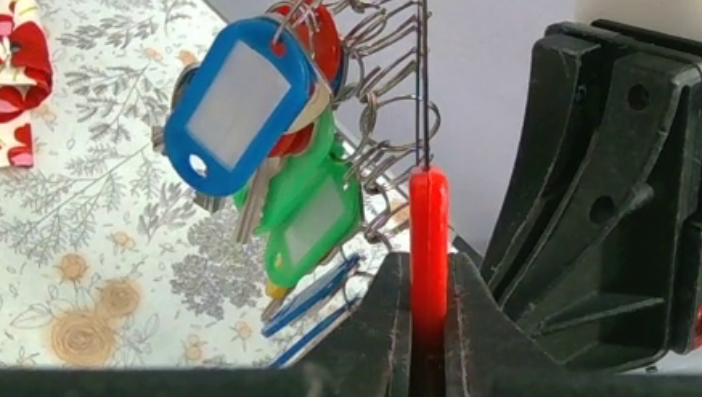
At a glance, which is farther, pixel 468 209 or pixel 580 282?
pixel 468 209

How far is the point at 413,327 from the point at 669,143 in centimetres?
12.2

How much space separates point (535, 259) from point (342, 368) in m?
0.134

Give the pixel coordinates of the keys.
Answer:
(267, 142)

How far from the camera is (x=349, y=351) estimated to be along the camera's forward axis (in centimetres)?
9.1

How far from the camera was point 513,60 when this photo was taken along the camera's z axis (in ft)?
2.418

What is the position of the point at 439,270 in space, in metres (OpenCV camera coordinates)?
(0.014, 0.011, 0.107)

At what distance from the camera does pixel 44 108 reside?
1.961ft

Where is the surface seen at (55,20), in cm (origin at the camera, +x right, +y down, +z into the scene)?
(-26.4, -16.2, 65.9)

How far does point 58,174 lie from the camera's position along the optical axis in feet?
1.868

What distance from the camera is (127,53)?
683mm

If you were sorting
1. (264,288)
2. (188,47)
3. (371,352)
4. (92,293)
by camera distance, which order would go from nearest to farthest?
(371,352)
(92,293)
(264,288)
(188,47)

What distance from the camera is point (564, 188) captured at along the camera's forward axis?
0.208m

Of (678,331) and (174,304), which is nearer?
(678,331)

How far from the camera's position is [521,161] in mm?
217

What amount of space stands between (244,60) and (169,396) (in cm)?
15.0

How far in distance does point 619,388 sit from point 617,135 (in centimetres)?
17.0

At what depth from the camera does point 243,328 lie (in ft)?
1.888
